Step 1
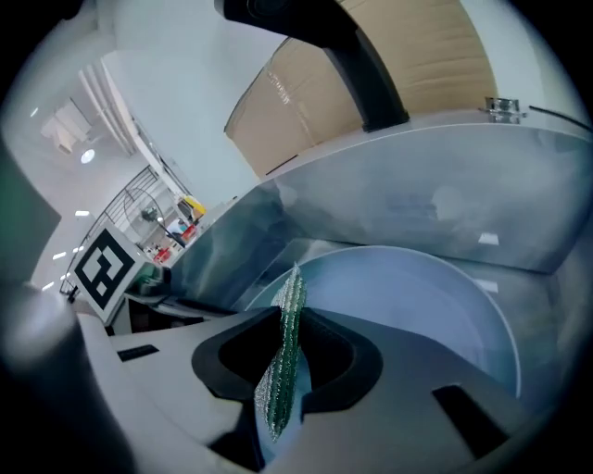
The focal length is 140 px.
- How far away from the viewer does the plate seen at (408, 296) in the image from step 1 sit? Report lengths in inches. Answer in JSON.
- {"value_in": 4.1}
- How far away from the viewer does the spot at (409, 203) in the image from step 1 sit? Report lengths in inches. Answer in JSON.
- {"value_in": 4.0}
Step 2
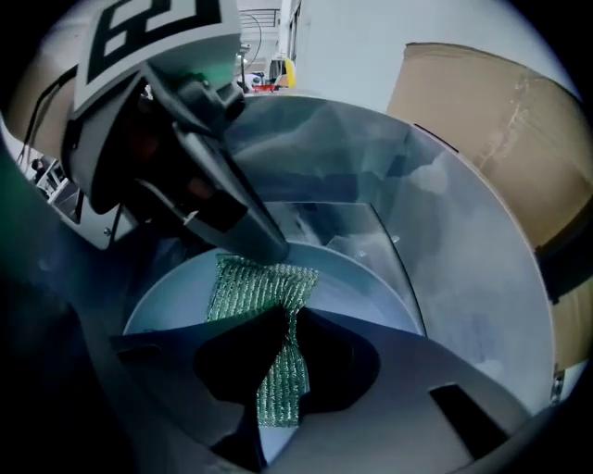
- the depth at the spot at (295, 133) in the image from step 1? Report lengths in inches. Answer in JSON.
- {"value_in": 10.0}
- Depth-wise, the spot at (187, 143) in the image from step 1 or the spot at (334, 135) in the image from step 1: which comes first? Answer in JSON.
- {"value": "spot at (334, 135) in the image from step 1"}
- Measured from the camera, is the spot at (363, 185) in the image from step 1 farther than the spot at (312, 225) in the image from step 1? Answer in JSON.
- {"value": false}
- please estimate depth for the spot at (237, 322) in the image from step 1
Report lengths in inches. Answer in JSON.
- {"value_in": 2.7}
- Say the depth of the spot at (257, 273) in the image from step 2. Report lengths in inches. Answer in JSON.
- {"value_in": 4.6}
